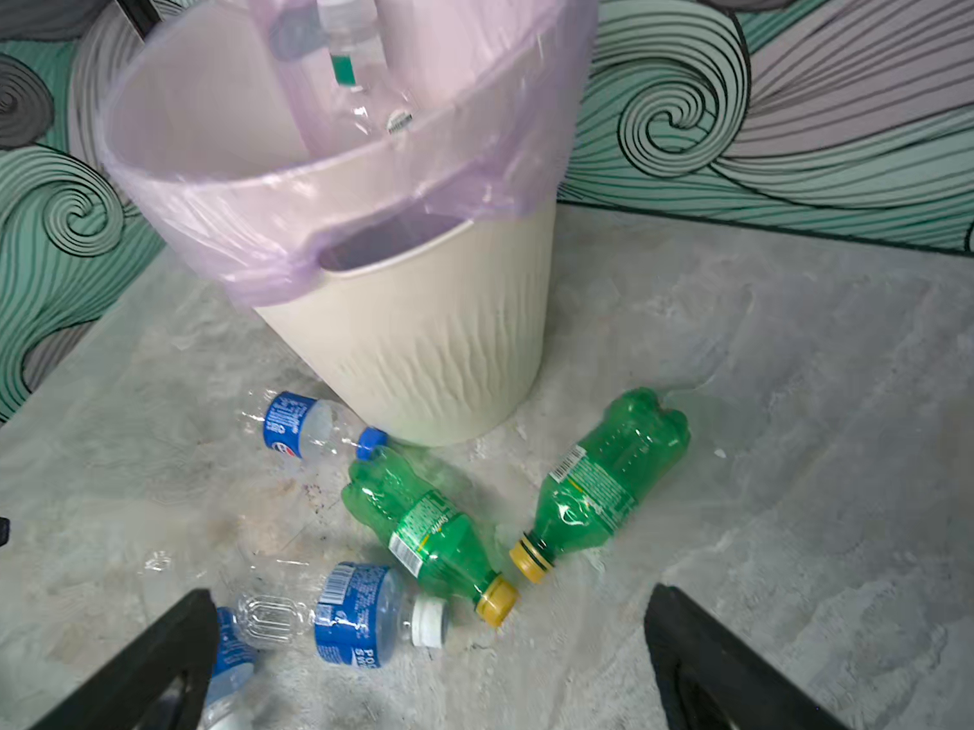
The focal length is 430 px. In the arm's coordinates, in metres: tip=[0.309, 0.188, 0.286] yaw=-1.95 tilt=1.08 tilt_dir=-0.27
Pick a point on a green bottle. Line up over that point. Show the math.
Green bottle: pixel (624, 455)
Going straight down, the gripper lands at: (505, 661)
Offset right in the picture ~ 0.103 m
Offset up in the picture ~ 0.114 m
Picture right, in the arm's axes = (cos(yaw), sin(yaw)) = (cos(-1.95), sin(-1.95)) = (-0.370, -0.929)
Picture up, in the arm's axes = (-sin(yaw), cos(yaw)) = (0.929, -0.370)
Move = offset right * picture right + offset up * picture up = 0.103 * (-0.370, -0.929) + 0.114 * (0.929, -0.370) = (0.068, -0.138) m
Goal = tip + move = (0.309, 0.188) + (0.068, -0.138) = (0.377, 0.050) m
Length of the move = sqrt(0.068**2 + (-0.138)**2) = 0.154 m
Already lined up (within 0.02 m)? 0.154 >= 0.02, so no
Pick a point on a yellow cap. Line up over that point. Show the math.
Yellow cap: pixel (500, 597)
Going straight down, the gripper lands at: (505, 661)
Offset right in the picture ~ 0.003 m
Offset up in the picture ~ 0.033 m
Picture right, in the arm's axes = (cos(yaw), sin(yaw)) = (cos(-1.95), sin(-1.95)) = (-0.370, -0.929)
Picture up, in the arm's axes = (-sin(yaw), cos(yaw)) = (0.929, -0.370)
Move = offset right * picture right + offset up * picture up = 0.003 * (-0.370, -0.929) + 0.033 * (0.929, -0.370) = (0.030, -0.015) m
Goal = tip + move = (0.309, 0.188) + (0.030, -0.015) = (0.339, 0.173) m
Length of the move = sqrt(0.030**2 + (-0.015)**2) = 0.034 m
Already lined up (within 0.02 m)? 0.034 >= 0.02, so no
